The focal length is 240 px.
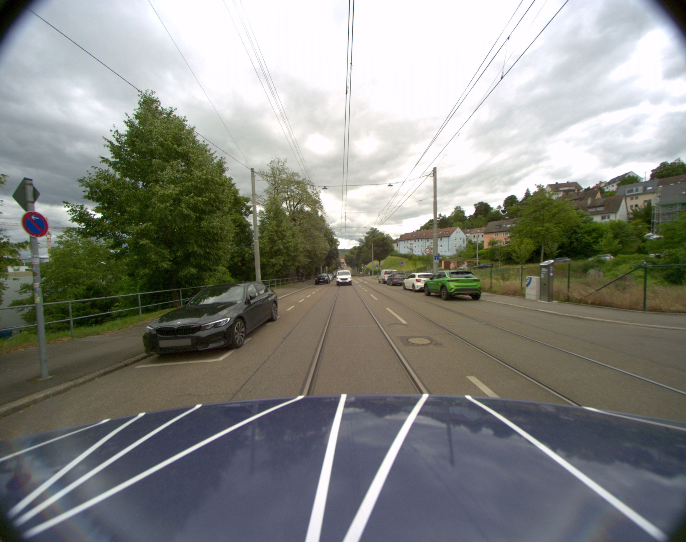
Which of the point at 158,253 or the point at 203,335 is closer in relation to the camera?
the point at 203,335

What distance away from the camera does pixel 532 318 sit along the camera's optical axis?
7937 millimetres

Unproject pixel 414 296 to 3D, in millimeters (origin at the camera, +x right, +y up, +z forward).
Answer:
(4645, -1662, 15732)

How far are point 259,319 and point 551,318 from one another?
920 cm

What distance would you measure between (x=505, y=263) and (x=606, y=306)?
2433 inches

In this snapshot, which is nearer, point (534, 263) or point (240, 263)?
point (240, 263)

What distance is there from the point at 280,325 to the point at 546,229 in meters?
50.1

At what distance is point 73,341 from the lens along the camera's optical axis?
6.23 meters

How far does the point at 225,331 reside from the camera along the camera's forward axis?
4999 millimetres

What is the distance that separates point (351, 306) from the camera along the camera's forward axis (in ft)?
37.4

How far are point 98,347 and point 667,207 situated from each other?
3727 inches

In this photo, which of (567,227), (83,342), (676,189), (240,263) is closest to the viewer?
(83,342)

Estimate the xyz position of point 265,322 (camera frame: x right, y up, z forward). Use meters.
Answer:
(-2.38, -1.59, 7.39)

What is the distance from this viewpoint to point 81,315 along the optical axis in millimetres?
17855

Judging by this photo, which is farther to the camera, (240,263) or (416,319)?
(240,263)

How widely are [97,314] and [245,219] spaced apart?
47.9 ft

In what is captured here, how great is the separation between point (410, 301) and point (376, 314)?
186 inches

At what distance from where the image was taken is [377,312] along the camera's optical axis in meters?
9.87

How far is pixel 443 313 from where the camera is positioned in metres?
9.39

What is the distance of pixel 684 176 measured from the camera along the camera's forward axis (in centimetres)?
7838

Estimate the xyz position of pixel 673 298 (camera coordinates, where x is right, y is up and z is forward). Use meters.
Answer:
(11.55, -0.96, 8.35)

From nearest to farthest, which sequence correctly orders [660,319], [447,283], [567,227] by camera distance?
[660,319], [447,283], [567,227]

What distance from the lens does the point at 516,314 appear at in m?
8.67
